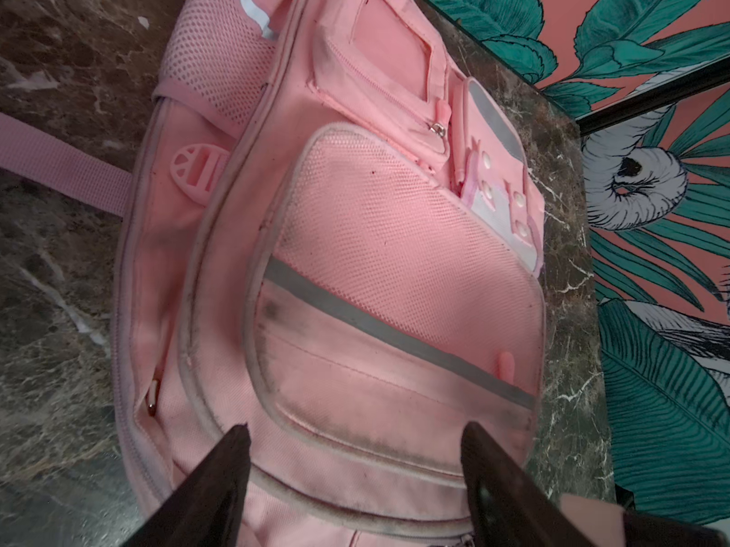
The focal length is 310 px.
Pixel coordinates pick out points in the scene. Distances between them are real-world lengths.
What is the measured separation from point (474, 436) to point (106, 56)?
0.262 meters

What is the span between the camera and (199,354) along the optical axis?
0.122m

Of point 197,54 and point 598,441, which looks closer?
point 197,54

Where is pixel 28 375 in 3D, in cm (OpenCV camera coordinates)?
(-16.8, 4.8, 14.7)

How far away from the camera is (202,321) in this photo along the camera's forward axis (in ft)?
0.408

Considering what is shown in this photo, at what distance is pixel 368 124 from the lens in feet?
0.627

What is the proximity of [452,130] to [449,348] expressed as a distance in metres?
0.165

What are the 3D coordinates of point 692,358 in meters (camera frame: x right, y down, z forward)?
(0.589, 0.143, 0.583)

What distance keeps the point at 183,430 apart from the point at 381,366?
93mm

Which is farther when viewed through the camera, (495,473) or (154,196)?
(154,196)

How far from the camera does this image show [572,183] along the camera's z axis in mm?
610

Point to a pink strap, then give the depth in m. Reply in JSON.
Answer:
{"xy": [28, 147], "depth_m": 0.151}

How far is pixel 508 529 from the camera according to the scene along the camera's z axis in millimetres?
71

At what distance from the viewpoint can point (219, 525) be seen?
0.252 feet

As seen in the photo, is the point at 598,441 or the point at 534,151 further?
the point at 598,441

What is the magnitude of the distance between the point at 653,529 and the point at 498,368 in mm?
110

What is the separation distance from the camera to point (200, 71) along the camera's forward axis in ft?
0.549

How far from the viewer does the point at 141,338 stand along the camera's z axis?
13.3 cm
